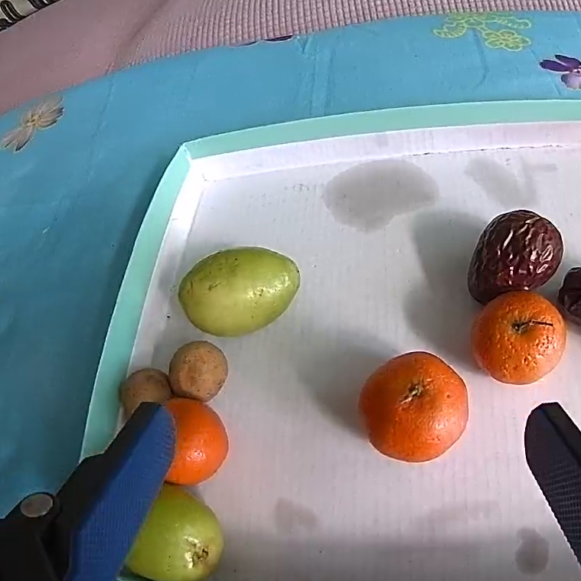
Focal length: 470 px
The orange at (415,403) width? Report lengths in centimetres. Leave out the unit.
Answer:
3.6
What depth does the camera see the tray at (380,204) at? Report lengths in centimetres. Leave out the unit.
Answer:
24.1
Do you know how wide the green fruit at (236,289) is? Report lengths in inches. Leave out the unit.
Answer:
1.4
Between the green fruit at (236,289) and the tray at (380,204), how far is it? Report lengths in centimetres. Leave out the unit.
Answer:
9.4
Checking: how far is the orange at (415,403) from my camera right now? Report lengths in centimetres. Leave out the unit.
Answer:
14.9
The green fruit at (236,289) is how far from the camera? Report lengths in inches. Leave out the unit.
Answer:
7.3
